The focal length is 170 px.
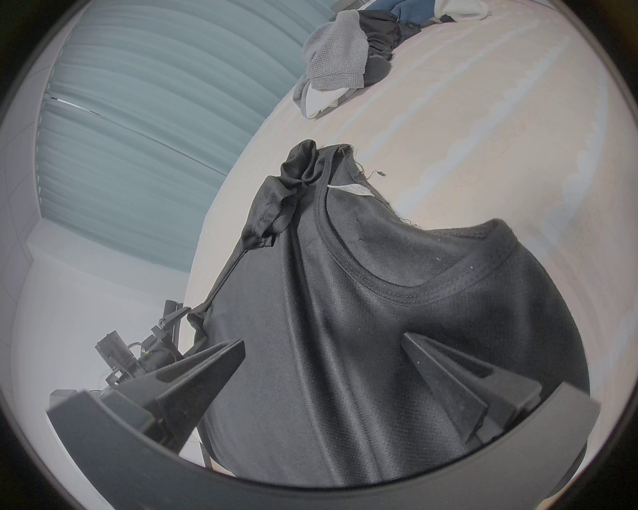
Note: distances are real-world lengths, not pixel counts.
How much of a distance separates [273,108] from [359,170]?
1432 mm

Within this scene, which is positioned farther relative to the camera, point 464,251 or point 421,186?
point 421,186

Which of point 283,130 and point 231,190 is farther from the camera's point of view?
point 231,190

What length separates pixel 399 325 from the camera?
8.7 cm

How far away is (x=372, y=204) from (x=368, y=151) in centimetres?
7.2

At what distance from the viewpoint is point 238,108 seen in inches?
38.23

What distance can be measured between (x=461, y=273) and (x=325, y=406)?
117 mm

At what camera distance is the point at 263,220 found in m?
0.17

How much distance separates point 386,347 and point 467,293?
5.1 centimetres

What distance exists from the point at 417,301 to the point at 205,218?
57.58 inches

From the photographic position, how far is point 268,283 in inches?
7.61

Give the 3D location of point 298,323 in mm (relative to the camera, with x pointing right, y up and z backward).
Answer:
(-16, -54, -131)

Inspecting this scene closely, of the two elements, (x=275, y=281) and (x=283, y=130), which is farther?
(x=283, y=130)

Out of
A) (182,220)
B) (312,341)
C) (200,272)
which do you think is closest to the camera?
(312,341)

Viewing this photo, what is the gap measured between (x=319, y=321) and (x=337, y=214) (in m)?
0.09

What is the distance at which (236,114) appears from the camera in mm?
1003

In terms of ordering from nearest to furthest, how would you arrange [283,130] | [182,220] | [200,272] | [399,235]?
[399,235] < [283,130] < [200,272] < [182,220]

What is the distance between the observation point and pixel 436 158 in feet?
0.32

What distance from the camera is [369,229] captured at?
11.7cm

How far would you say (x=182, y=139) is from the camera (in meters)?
0.99

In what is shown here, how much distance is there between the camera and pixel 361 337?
0.316 ft

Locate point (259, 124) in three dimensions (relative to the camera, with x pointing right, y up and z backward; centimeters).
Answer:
(-46.6, 102.7, -111.5)

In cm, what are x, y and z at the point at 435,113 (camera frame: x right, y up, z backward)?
(10.2, 12.3, -10.4)
